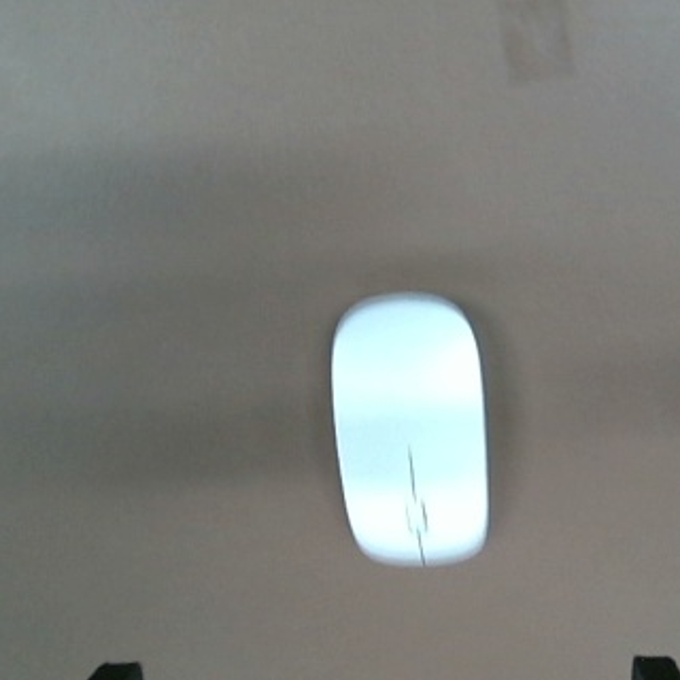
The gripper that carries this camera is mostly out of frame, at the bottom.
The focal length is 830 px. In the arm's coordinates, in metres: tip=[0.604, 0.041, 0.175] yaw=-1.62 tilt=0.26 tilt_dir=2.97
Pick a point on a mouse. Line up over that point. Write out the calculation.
Mouse: at (411, 430)
Spot straight below the gripper: (429, 383)
Offset right in the image ~ -0.007 m
Offset up in the image ~ -0.019 m
Image right, in the arm's axes = (cos(yaw), sin(yaw)) = (cos(-1.62), sin(-1.62)) = (-0.049, -0.999)
Image up, in the arm's axes = (-sin(yaw), cos(yaw)) = (0.999, -0.049)
Move = offset right * image right + offset up * image up = -0.007 * (-0.049, -0.999) + (-0.019) * (0.999, -0.049) = (-0.019, 0.008) m
New position = tip + move = (0.604, 0.041) + (-0.019, 0.008) = (0.585, 0.049) m
Length of the move = sqrt((-0.019)**2 + 0.008**2) = 0.021 m
Lined up before the move (within 0.02 m)? 0.021 >= 0.02, so no
